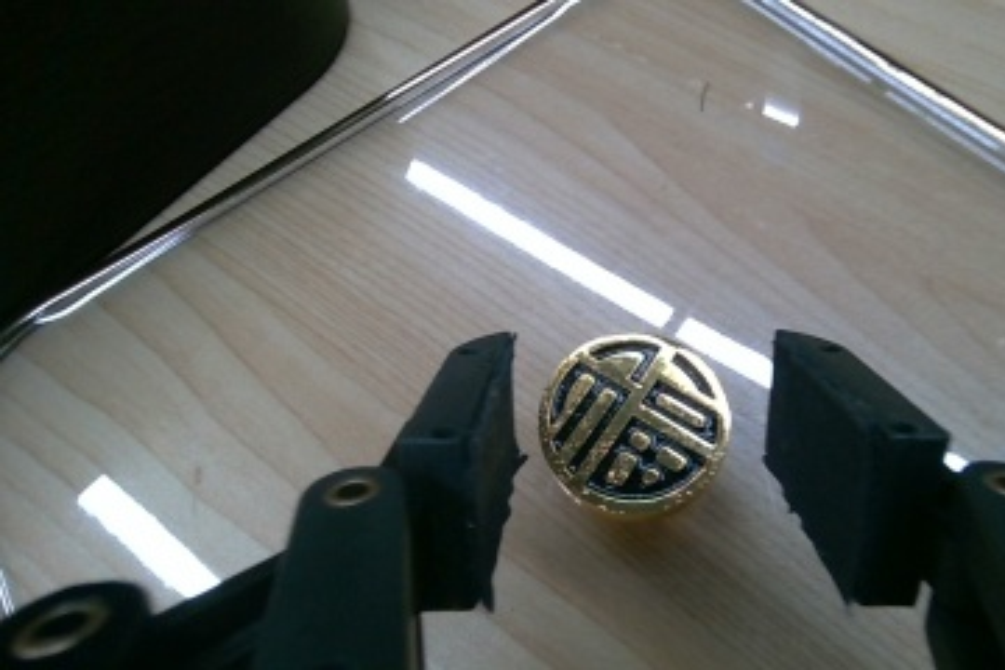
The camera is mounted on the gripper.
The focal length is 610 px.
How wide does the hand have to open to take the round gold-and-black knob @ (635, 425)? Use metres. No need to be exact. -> roughly 0.03 m
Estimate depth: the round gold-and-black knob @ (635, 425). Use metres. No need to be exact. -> roughly 0.10 m
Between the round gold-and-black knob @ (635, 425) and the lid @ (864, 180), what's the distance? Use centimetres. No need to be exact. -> roughly 10 cm
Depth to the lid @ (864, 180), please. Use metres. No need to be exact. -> roughly 0.16 m
